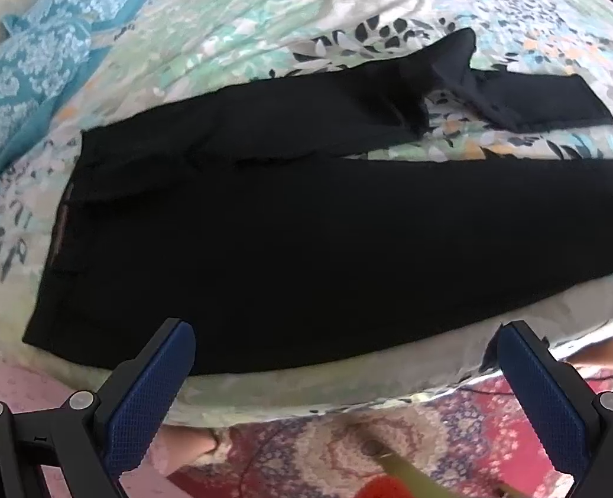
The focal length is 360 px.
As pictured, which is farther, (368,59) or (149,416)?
(368,59)

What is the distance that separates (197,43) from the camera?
0.58 metres

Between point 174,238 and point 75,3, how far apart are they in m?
0.84

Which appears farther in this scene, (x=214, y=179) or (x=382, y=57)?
(x=382, y=57)

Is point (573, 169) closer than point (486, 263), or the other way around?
point (486, 263)

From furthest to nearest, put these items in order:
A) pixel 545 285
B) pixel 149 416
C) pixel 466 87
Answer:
pixel 466 87
pixel 545 285
pixel 149 416

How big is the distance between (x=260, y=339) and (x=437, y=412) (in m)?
0.51

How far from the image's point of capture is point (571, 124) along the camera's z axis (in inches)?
15.47

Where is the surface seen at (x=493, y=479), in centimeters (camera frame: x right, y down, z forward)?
(35.9, 48.1, 55.8)

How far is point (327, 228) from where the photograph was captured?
1.142ft

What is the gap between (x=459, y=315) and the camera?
11.55 inches

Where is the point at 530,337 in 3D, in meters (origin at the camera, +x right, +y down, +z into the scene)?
(0.063, 0.027, 0.088)

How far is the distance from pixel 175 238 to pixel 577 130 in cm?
53.8

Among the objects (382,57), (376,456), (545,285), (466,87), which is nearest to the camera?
(545,285)

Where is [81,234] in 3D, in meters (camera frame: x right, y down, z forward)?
(-0.270, -0.011, 0.378)

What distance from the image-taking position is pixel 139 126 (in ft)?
1.54

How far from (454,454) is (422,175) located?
1.849 ft

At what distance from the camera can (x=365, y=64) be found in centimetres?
48.2

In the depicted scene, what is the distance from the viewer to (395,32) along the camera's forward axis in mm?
544

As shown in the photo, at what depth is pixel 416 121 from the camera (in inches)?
15.96

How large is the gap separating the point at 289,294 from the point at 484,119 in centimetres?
33.9

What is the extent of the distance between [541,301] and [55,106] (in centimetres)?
80.9

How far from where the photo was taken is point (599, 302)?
280 millimetres
